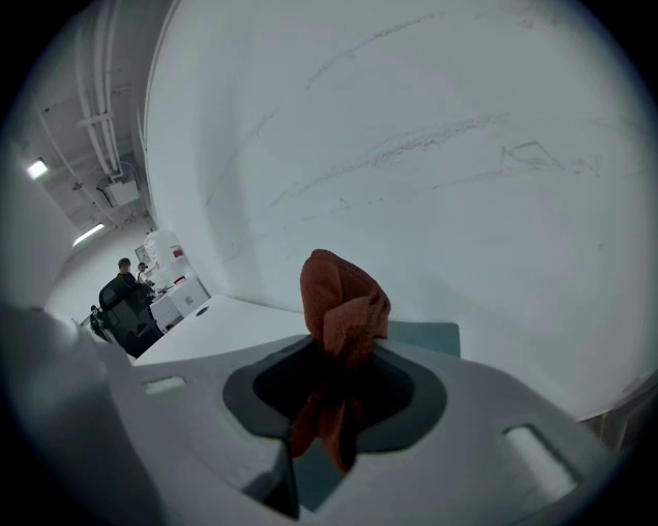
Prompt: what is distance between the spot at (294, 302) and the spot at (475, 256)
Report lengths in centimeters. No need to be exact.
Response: 30 cm.

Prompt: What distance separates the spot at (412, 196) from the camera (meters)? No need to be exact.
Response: 0.12 m.

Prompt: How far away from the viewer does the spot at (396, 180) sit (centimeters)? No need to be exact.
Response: 12 cm.

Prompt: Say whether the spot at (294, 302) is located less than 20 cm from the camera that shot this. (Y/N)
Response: N.

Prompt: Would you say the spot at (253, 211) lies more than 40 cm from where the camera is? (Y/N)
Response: N.

